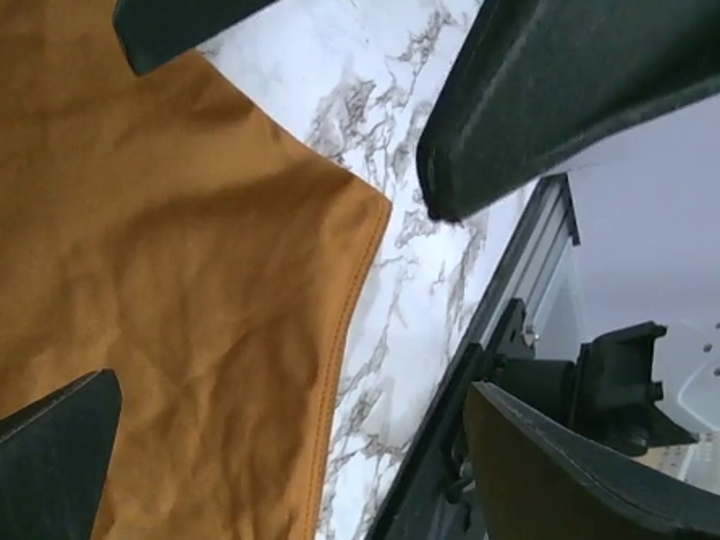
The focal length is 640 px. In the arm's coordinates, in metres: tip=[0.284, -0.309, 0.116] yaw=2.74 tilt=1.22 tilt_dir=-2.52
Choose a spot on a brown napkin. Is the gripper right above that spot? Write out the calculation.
Brown napkin: pixel (38, 217)
Where the gripper would land: (47, 387)
Offset right in the image ≈ -0.005 m
Offset up in the image ≈ 0.055 m
Image right, in the arm's axes = (cos(yaw), sin(yaw)) = (cos(2.74), sin(2.74)) = (-0.920, 0.391)
Image up, in the arm's axes = (-sin(yaw), cos(yaw)) = (-0.391, -0.920)
Move = offset right × image right + offset up × image up = -0.005 × (-0.920, 0.391) + 0.055 × (-0.391, -0.920) = (-0.017, -0.053) m
Goal = tip + move = (0.284, -0.309) + (-0.017, -0.053) = (0.267, -0.362) m
Distance to move = √((-0.017)² + (-0.053)²) = 0.056 m
Lined up (within 0.02 m)? 0.056 ≥ 0.02, so no
